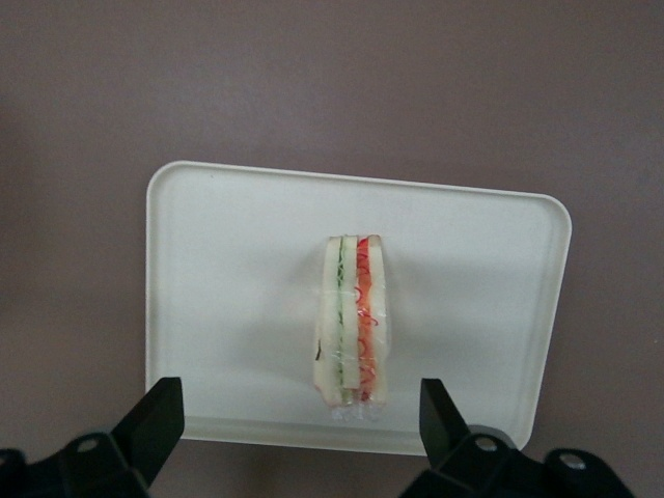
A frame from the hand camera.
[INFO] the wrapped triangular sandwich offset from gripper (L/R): Right 28 mm
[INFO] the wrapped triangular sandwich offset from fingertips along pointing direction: 150 mm
